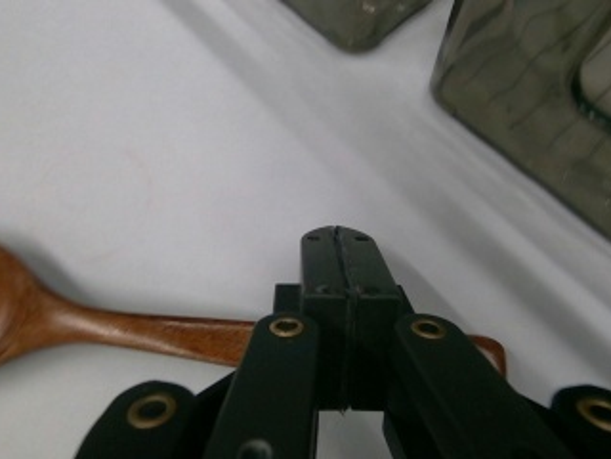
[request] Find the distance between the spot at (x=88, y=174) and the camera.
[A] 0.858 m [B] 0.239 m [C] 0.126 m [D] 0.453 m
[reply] [C] 0.126 m
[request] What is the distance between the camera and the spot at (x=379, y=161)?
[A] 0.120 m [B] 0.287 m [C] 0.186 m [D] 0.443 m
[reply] [A] 0.120 m
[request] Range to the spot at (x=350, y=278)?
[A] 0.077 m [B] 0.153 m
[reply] [A] 0.077 m
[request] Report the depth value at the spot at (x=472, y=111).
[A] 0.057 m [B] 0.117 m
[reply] [B] 0.117 m
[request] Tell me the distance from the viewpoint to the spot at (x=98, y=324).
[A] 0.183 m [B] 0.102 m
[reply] [B] 0.102 m
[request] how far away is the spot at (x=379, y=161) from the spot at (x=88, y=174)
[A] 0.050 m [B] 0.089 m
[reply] [B] 0.089 m
